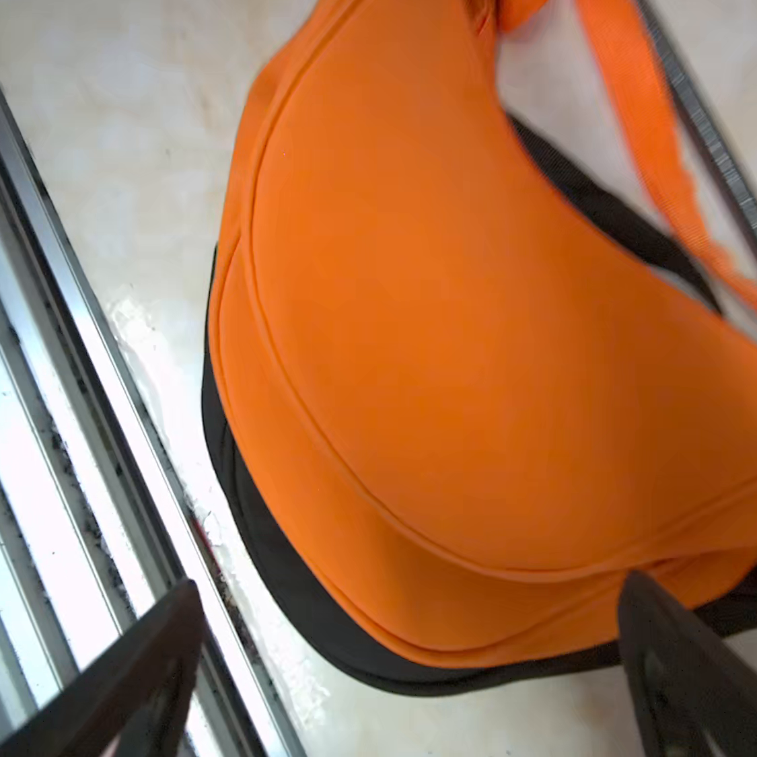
> To aim at the orange strap at 624,77, where should the TCP go, across and up or down? Round it.
12cm to the right; 10cm up
> Estimate depth: the orange strap at 624,77. Round it.
25cm
> Relative to the hand, does the orange bag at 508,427 fall on the left or right?
right
> By how much should the gripper move forward to bring its tips level with the orange bag? Round it.
9cm
